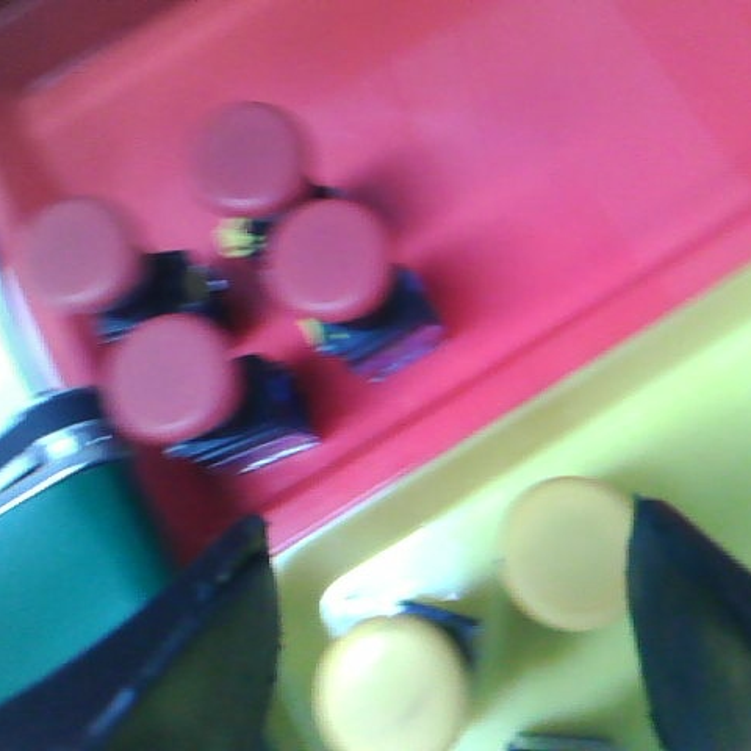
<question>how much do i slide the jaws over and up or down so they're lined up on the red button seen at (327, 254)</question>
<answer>Jog 3.7 cm to the left and 2.1 cm up.</answer>
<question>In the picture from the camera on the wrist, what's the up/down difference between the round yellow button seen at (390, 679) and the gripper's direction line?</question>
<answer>Nudge it 7.2 cm down.</answer>
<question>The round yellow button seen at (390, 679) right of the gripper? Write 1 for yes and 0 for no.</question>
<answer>0</answer>
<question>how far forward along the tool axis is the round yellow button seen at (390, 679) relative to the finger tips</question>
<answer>5.5 cm forward.</answer>
